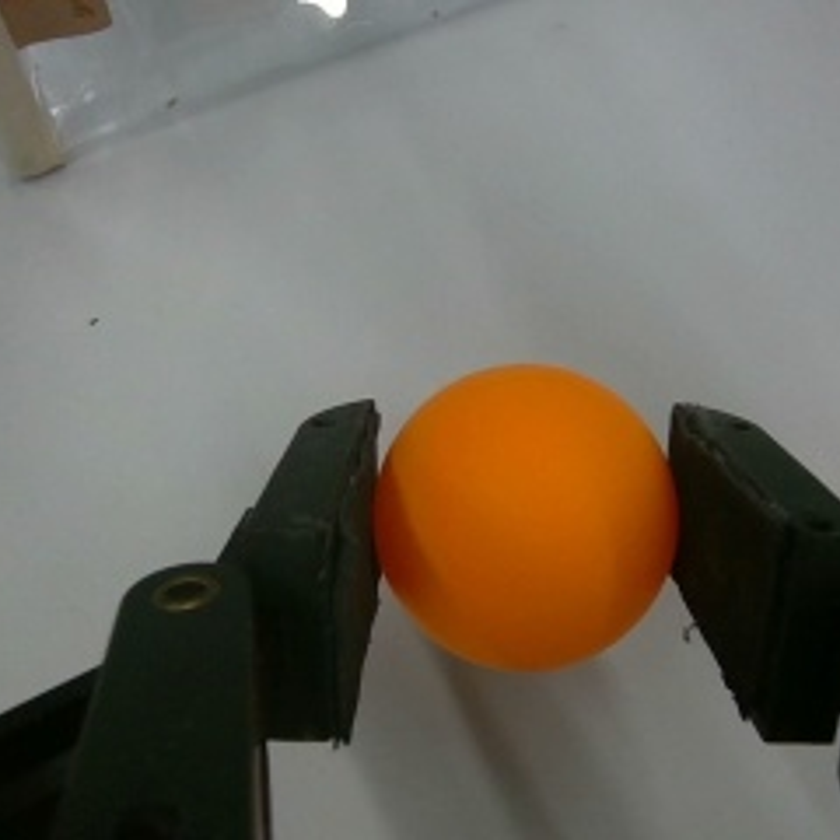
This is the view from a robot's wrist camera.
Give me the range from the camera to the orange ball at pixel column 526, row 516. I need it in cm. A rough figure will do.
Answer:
7 cm
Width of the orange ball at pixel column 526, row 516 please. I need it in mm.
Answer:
33 mm
